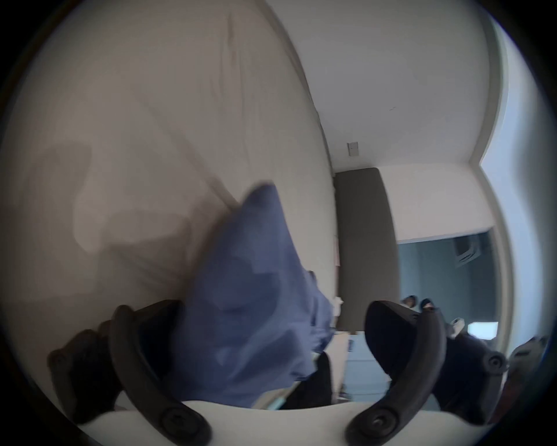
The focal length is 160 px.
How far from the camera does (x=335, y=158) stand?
152.5cm

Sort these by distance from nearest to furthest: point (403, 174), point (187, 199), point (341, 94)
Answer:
point (187, 199) → point (341, 94) → point (403, 174)

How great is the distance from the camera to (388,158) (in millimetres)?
1377

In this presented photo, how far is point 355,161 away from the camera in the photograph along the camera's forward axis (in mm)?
1504

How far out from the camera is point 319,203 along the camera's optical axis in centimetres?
55.5

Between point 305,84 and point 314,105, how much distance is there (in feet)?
0.75

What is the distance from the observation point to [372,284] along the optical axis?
1.03 m

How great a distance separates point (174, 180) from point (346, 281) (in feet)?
4.18

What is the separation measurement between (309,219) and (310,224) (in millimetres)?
16

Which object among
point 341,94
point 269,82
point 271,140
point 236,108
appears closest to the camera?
point 236,108

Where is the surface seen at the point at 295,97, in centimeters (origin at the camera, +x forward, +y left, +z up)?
(47.7, -5.9, 45.3)

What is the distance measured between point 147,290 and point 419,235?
1591 millimetres

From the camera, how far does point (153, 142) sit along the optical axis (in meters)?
0.07

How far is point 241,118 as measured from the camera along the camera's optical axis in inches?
6.36

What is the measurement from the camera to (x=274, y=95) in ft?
0.91

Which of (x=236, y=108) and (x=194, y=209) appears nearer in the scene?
(x=194, y=209)

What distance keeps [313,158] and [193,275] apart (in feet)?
1.91

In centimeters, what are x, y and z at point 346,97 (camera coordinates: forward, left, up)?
(94.5, -51.2, 95.5)

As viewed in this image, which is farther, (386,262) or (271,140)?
(386,262)

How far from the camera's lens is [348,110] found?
1.04 metres

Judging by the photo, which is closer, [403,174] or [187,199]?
[187,199]

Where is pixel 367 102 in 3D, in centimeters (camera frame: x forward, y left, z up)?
(93.5, -68.8, 94.4)
